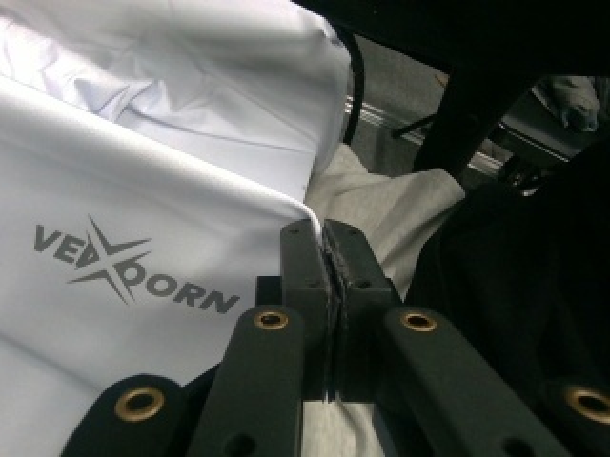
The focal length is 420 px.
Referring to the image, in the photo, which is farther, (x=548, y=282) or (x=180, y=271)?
(x=548, y=282)

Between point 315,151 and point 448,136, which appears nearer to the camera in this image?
point 315,151

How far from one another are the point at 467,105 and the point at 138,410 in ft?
1.685

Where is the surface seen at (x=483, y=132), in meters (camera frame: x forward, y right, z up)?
(0.515, 0.216, 0.117)

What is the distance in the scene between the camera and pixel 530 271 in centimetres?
26.7

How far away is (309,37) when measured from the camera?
337 mm

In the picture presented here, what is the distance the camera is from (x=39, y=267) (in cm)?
15.2

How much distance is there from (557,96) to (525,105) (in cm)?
7.4

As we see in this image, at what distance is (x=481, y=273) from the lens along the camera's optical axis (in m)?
0.271

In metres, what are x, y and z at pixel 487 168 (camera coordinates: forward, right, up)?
(1.412, 0.604, 0.201)

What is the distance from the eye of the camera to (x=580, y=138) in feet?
3.135

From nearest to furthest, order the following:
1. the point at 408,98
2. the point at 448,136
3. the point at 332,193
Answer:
the point at 332,193 → the point at 448,136 → the point at 408,98

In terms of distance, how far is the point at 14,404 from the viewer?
13.9 cm

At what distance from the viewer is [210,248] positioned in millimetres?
153

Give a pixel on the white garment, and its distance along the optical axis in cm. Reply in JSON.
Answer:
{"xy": [21, 315], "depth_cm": 15.4}

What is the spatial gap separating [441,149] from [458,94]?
7.5 cm

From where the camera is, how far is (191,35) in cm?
28.7

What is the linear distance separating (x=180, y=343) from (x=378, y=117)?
1.448m
